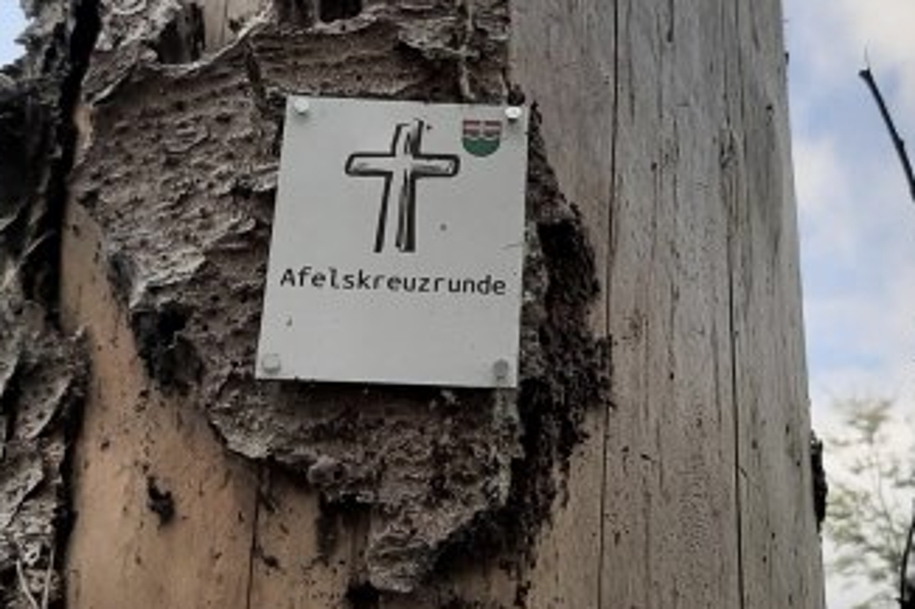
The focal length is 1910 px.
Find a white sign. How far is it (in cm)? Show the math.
Location: (397, 245)
Edges: (366, 380), (428, 105)
Span in pixels = √((428 − 366)² + (380 − 105)²) = 282 px
True span ≈ 10.3 cm
Distance from the camera = focal length × true span ÷ span in pixels = 1910 × 10.3 ÷ 282 = 69.8 cm
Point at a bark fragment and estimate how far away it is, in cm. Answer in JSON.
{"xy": [223, 223], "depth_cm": 69.7}
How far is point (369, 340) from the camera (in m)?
0.678
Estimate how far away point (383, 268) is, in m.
0.695
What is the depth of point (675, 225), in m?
0.734
